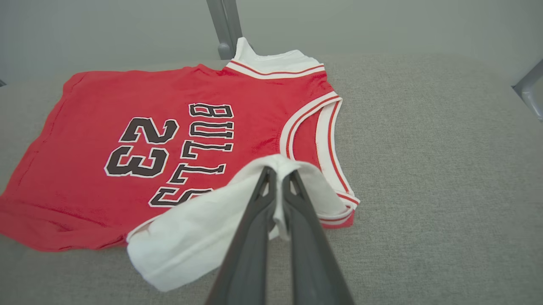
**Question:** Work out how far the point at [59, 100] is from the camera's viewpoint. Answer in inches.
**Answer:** approximately 12.9 in

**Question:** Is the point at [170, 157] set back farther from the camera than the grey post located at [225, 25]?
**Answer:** no

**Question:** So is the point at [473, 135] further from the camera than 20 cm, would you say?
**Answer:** yes

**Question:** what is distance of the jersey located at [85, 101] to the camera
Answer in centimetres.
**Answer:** approximately 32.2 cm

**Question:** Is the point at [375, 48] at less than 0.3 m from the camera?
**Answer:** no

